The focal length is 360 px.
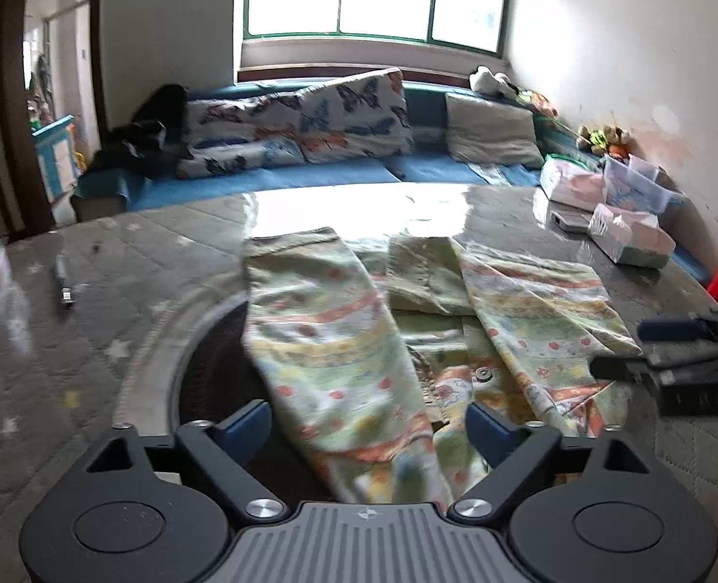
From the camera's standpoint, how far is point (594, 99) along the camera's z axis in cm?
165.6

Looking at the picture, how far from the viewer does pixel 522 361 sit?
0.23 meters

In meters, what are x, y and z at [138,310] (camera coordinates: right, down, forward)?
(-0.203, 0.014, 0.287)

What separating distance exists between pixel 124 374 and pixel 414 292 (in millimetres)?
252

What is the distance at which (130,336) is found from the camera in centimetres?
26.1

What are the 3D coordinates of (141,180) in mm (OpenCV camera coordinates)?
(-879, -466, 1218)

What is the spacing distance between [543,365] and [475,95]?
82.55 inches

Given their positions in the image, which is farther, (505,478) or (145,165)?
(145,165)

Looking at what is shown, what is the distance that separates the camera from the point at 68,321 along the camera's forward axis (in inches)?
10.59

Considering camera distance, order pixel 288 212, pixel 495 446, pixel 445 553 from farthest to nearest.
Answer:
pixel 288 212, pixel 495 446, pixel 445 553

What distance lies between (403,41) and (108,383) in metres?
2.82

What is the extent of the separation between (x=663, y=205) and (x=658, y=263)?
129.0 centimetres

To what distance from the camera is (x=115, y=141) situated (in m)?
1.10

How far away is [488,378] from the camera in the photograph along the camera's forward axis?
0.791ft

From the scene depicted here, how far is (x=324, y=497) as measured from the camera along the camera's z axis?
17.6cm

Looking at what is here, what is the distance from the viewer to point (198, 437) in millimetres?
86

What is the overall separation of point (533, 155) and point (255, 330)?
6.580 ft

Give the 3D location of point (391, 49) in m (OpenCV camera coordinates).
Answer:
(0.217, -1.761, 2.164)

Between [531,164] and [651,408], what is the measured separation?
188.0 centimetres

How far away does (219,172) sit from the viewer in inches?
56.97

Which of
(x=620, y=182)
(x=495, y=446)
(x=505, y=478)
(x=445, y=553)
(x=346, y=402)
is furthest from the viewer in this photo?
(x=620, y=182)

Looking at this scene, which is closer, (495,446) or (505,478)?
(505,478)
